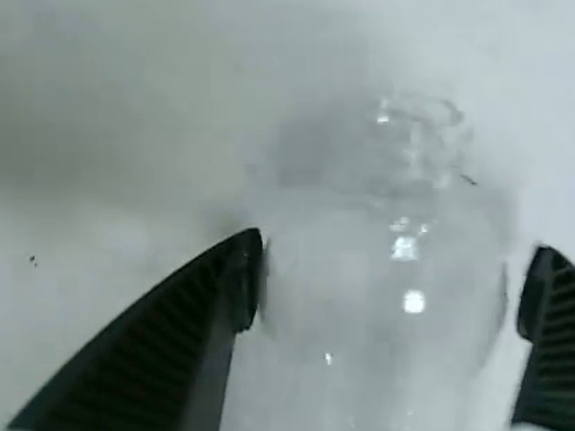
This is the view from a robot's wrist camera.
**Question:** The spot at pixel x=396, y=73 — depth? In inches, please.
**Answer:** It's roughly 4.7 inches from the lens.

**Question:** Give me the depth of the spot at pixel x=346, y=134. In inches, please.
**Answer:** Its depth is about 4.9 inches.

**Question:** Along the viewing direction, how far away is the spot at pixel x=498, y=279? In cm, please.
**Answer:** About 13.6 centimeters.

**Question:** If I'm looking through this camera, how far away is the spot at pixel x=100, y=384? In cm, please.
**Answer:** Around 9.4 centimeters.

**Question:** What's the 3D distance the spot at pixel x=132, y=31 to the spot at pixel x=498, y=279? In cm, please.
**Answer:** About 9.2 centimeters, straight-line.

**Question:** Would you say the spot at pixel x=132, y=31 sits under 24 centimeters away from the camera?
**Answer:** Yep.

